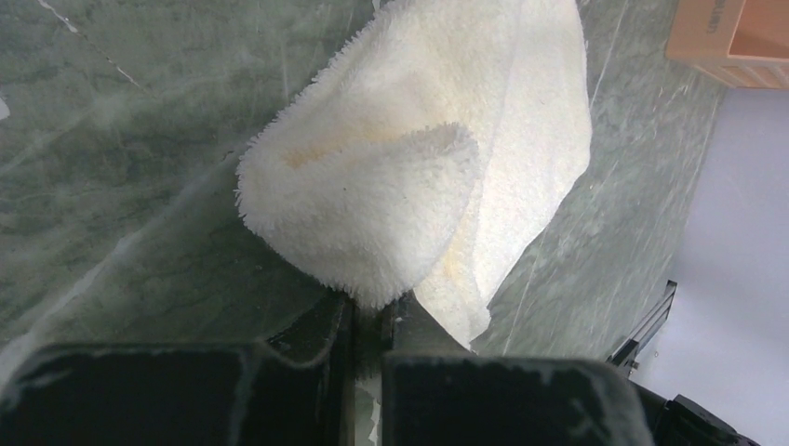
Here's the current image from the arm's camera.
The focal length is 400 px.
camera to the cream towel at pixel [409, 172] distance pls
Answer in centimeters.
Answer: 11.2
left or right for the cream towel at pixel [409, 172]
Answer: right
